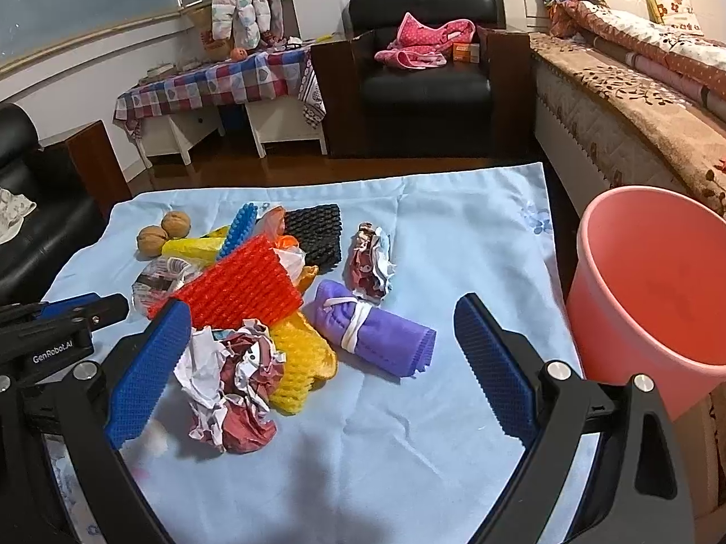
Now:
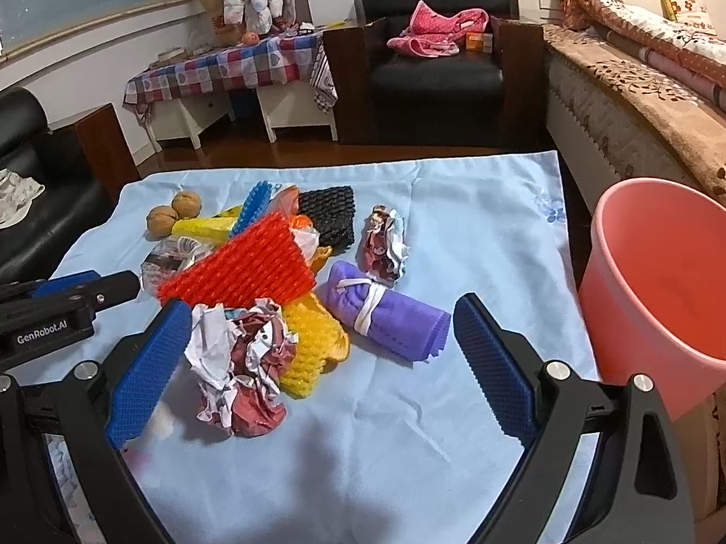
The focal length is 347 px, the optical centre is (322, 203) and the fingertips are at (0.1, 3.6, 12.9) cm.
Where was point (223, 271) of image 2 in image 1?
[211, 293]
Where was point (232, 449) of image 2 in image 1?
[226, 465]
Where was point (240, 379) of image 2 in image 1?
[230, 398]
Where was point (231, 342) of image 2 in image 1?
[220, 363]
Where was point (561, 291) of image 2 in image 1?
[547, 303]
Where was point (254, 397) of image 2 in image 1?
[244, 415]
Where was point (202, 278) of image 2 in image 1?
[191, 301]
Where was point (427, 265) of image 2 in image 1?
[415, 280]
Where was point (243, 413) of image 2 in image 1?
[234, 431]
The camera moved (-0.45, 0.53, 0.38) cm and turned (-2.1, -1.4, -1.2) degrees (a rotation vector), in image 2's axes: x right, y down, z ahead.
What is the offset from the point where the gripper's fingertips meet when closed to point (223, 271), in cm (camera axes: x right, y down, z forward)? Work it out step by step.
Same point in image 1: (211, 293)
Lens distortion: small
Without the rotation = (211, 293) rotated by (2.1, 1.4, 1.2) degrees = (219, 277)
Disparity in y = 277 - 271 = 6 px, too small to triangulate
Estimated depth ≈ 19.4 cm
Right of the camera ≈ -5.8 cm
Down from the camera ≈ 4.0 cm
From the fingertips = (right, down, depth) - fingertips = (-5.8, 4.0, 19.4) - (0.1, 3.6, 12.9) = (-5.9, 0.4, 6.5) cm
If I closed now, would that point be between the fingertips? no
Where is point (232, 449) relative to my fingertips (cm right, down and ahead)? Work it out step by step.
Same point in image 1: (226, 465)
Lens distortion: too large to triangulate
Estimated depth ≈ 16.3 cm
Right of the camera ≈ -5.4 cm
Down from the camera ≈ 14.7 cm
From the fingertips = (right, down, depth) - fingertips = (-5.4, 14.7, 16.3) - (0.1, 3.6, 12.9) = (-5.5, 11.1, 3.4) cm
If I closed now, would that point be between the fingertips? no
